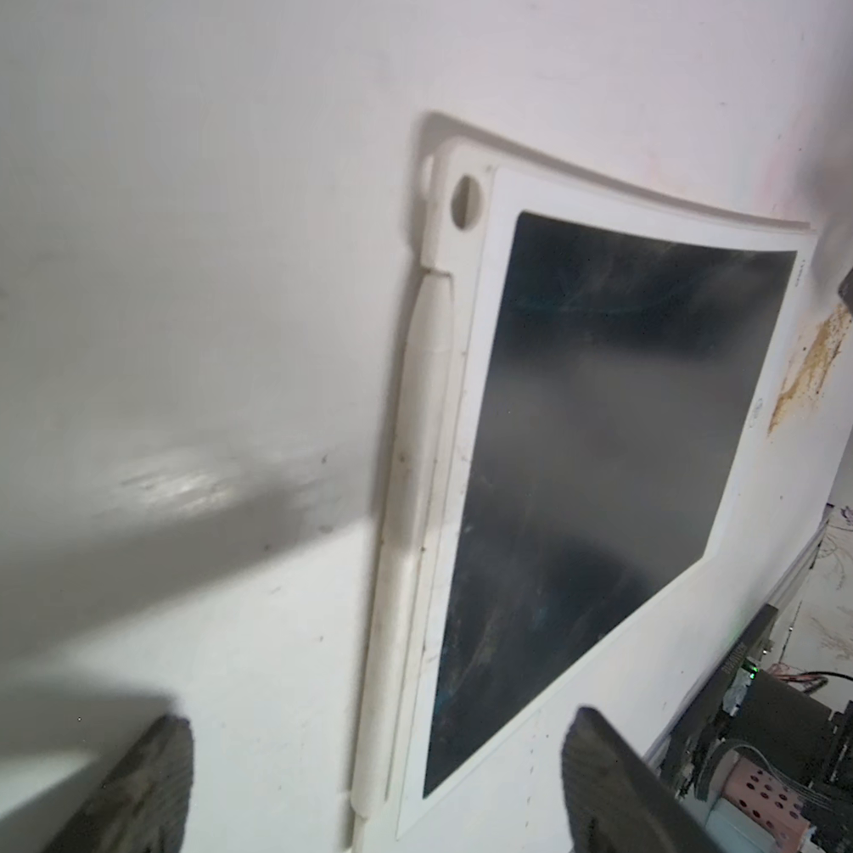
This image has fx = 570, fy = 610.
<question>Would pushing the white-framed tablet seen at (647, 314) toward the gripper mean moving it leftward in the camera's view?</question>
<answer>Yes</answer>
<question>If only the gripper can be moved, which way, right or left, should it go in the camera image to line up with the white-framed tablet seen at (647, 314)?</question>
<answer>Right</answer>
